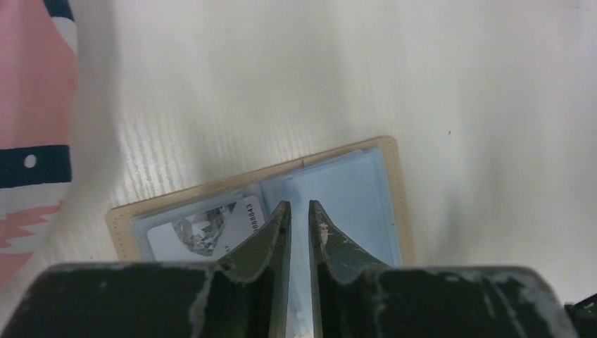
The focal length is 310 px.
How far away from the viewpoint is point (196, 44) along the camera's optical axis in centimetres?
14.7

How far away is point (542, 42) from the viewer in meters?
0.210

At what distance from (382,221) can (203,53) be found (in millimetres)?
134

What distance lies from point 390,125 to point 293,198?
0.074 m

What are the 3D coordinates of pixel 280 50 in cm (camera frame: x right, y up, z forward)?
(-1.2, 6.3, 15.9)

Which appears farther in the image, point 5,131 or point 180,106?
point 180,106

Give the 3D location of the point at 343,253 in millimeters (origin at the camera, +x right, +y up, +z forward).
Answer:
(11, -23, 83)

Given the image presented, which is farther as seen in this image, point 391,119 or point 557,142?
point 557,142

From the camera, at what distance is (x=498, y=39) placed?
0.652ft

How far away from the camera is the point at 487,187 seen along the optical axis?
0.211 metres

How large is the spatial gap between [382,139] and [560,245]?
0.610ft

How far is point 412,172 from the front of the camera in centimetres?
19.1

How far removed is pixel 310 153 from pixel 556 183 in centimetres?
20.0

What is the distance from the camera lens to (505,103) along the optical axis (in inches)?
8.15

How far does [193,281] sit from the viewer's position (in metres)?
0.032

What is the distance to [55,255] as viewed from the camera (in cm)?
14.0

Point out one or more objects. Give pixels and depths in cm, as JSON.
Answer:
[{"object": "pale credit card", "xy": [205, 228], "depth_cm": 14.9}]
